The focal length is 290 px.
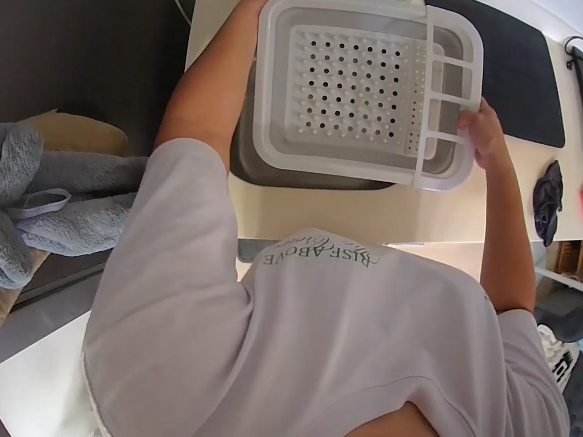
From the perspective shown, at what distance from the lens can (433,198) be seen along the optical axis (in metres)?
0.487

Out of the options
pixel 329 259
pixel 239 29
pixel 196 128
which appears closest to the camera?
pixel 329 259

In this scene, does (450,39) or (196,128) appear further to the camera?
(450,39)

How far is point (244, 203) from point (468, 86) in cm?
42.0

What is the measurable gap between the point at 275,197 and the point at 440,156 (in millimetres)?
299

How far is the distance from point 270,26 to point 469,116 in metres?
0.313

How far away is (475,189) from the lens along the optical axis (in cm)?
47.4

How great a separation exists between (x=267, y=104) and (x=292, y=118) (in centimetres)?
8.3

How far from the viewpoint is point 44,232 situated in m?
0.152

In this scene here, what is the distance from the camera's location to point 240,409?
122mm

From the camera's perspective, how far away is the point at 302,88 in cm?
45.8

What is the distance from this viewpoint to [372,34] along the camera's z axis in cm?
39.9

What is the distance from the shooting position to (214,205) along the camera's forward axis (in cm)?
21.5

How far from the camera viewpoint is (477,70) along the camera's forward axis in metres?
0.316

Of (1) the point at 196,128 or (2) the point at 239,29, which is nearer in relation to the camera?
(1) the point at 196,128

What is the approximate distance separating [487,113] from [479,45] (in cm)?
10.9

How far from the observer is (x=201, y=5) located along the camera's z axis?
17.90 inches

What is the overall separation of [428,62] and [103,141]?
42.9 cm

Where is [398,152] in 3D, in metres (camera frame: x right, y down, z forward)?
(0.191, -0.116, 0.474)

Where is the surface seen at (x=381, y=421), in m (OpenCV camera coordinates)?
(0.058, 0.126, 0.140)

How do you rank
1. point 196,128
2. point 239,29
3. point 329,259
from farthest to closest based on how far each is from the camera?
point 239,29 → point 196,128 → point 329,259

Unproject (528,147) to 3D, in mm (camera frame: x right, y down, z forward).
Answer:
(564, -162, 491)
